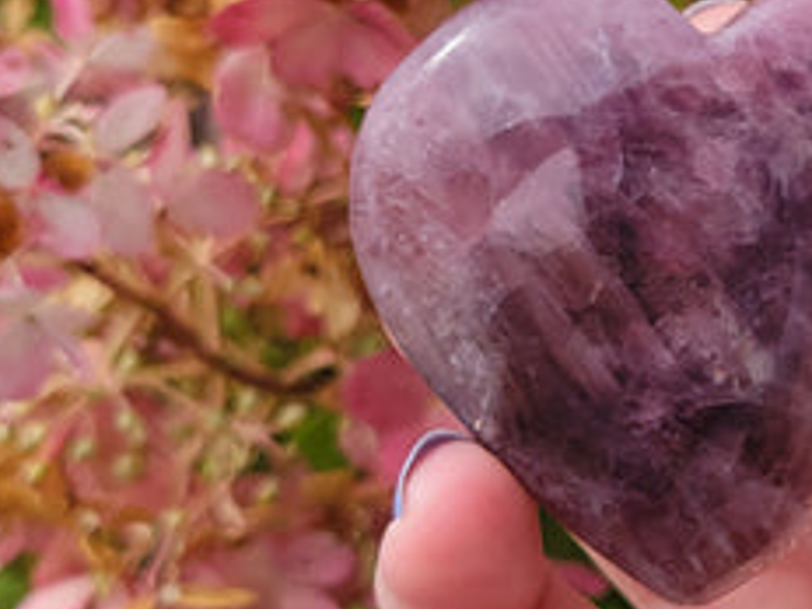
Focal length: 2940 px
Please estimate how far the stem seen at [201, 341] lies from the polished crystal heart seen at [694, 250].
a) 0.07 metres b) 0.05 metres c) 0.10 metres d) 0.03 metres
a

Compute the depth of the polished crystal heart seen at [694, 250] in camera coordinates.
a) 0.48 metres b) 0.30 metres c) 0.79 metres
b

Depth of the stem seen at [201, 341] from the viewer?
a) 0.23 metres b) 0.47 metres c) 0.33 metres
c

